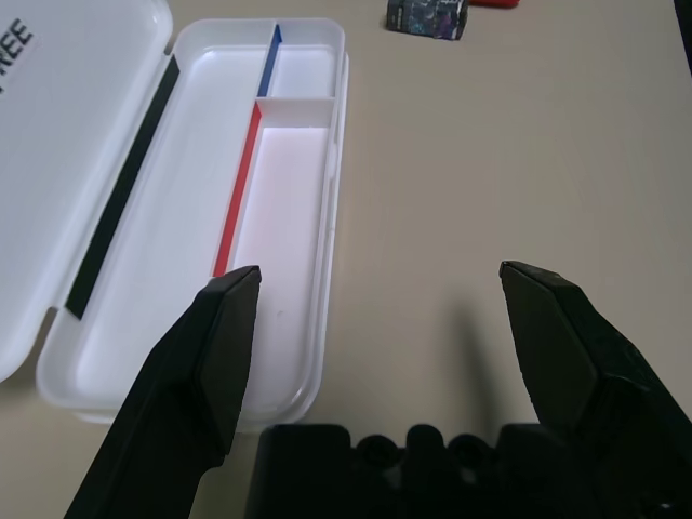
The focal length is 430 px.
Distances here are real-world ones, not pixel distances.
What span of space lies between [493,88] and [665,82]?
0.086 m

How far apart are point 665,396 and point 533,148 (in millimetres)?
143

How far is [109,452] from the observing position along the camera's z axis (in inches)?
2.54

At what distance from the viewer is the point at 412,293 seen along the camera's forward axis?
149 mm

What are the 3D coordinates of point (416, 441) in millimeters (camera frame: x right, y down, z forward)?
(10, 27, 63)

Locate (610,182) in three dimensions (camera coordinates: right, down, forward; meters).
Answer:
(0.110, -0.033, 0.178)

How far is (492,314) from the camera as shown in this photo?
5.77 inches

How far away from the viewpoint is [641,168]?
0.181 metres

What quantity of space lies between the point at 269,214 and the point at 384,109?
2.96 inches

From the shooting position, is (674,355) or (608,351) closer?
(608,351)

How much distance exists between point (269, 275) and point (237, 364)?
5.8cm

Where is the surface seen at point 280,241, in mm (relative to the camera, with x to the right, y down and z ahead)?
(-26, -7, 163)

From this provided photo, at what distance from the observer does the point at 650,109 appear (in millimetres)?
200

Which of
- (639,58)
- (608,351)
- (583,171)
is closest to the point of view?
(608,351)

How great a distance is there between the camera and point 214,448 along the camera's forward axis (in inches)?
3.42

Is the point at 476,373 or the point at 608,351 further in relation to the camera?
the point at 476,373

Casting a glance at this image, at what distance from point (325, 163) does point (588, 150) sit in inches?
4.57

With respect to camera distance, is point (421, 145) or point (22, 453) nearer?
point (22, 453)

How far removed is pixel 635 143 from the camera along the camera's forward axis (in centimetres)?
18.9

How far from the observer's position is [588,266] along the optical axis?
0.157 meters

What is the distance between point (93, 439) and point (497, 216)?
159 mm

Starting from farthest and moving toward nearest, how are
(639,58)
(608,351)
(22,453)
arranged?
(639,58) → (22,453) → (608,351)

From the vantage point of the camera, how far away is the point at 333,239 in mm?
160
